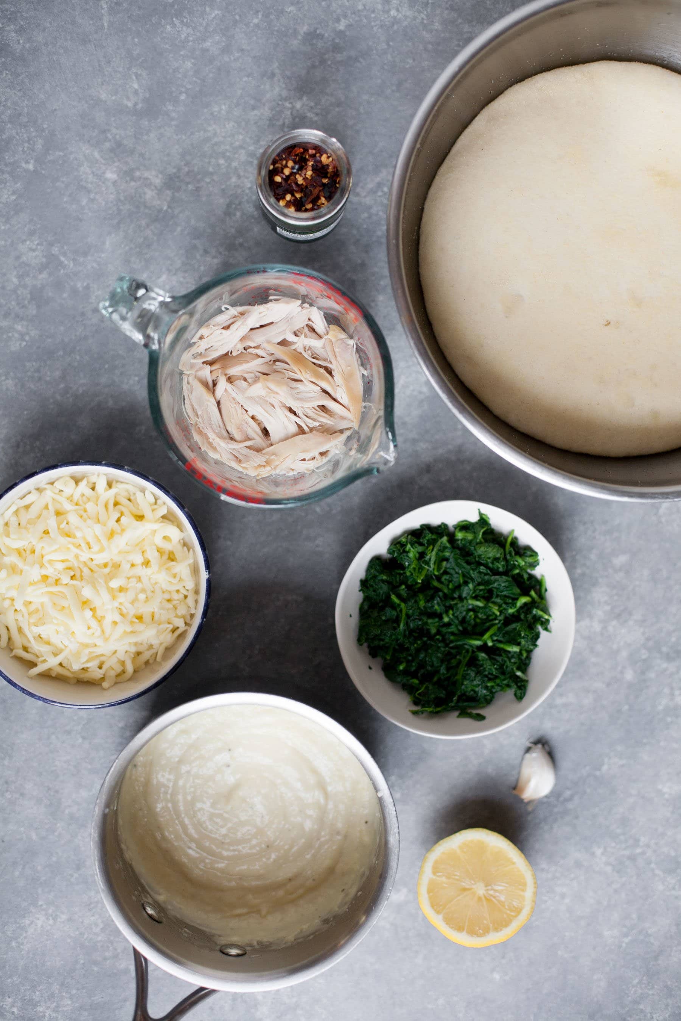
Input: is the camera less than 0.8 m away from the small glass spice jar at pixel (298, 180)
(A) Yes
(B) No
Output: A
Input: Please tell me the depth of the white ceramic bowl at pixel (506, 700) as seen from the camera.
(A) 0.510 m
(B) 0.266 m
(C) 0.980 m
(D) 0.138 m
Output: A
Input: Let me know the depth of the lemon slice at pixel (477, 887).
(A) 0.145 m
(B) 0.964 m
(C) 0.513 m
(D) 0.273 m
Output: C
